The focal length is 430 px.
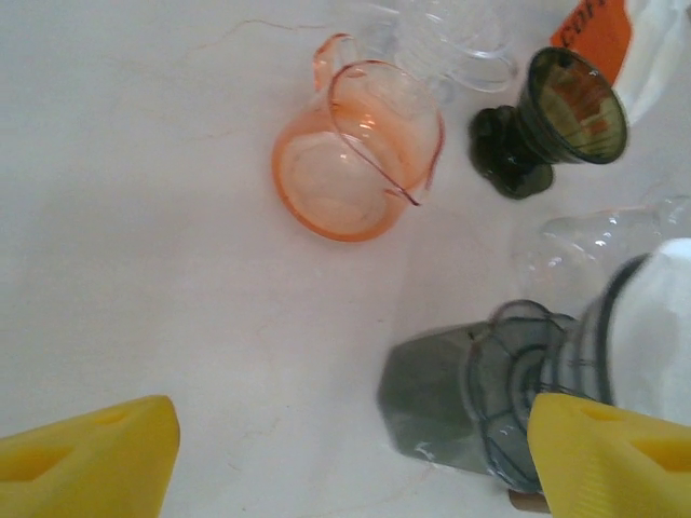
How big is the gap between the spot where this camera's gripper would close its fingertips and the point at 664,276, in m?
0.12

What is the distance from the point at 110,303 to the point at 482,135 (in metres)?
0.32

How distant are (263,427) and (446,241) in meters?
0.20

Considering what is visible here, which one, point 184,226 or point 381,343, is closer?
point 184,226

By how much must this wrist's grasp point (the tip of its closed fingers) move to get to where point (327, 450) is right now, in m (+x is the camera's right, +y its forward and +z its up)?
(-0.013, 0.166, -0.083)

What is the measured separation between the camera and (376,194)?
330mm

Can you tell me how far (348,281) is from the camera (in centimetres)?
29.9

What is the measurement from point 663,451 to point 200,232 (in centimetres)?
25.1

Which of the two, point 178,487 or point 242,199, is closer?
point 178,487

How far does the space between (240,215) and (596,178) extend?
381 mm

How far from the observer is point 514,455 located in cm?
19.5

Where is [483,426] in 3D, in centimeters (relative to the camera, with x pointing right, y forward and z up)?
(6.4, 19.7, -7.9)

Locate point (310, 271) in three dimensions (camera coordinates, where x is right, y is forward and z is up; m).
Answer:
(-0.024, 0.290, -0.009)

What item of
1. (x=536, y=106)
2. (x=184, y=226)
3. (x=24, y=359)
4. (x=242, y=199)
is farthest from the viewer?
(x=536, y=106)

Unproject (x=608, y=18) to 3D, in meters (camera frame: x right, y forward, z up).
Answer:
(0.260, 0.416, 0.237)

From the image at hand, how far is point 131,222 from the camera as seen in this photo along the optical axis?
25.5 centimetres

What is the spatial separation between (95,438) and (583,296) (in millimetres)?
410

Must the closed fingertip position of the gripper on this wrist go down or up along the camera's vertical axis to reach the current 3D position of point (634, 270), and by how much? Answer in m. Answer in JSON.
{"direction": "up", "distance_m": 0.031}

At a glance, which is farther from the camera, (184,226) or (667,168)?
(667,168)

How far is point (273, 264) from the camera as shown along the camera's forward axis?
282 millimetres

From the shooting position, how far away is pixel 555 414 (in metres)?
0.08

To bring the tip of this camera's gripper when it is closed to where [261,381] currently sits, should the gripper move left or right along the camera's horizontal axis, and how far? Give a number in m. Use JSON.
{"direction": "left", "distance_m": 0.053}

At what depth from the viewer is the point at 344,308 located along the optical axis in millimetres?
292

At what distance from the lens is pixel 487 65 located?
0.36 meters

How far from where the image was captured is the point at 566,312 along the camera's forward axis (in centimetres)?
37.3

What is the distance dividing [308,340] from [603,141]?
293mm

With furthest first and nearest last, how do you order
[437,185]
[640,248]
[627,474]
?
[640,248] → [437,185] → [627,474]
